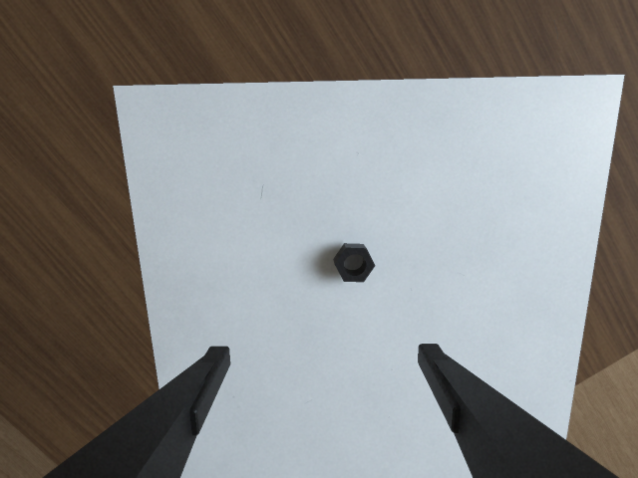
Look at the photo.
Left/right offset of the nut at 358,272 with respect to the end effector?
1.0 inches to the right, more or less.
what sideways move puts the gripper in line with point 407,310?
For point 407,310: 2.6 inches to the right.
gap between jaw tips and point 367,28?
approx 8.1 inches
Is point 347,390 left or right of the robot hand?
Right, no doubt.
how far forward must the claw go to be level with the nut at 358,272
4.5 inches in the pointing direction.
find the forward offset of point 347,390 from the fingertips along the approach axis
4.8 inches ahead.
